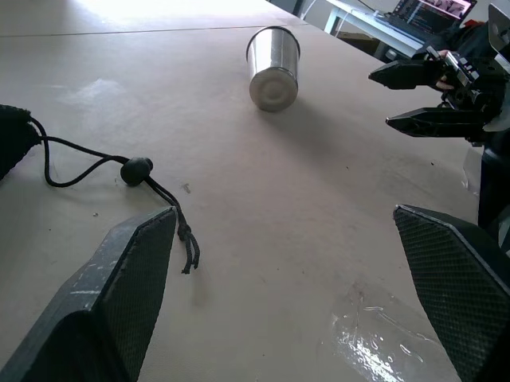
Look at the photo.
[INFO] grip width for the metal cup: 4.5 cm
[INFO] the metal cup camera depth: 29.1 cm
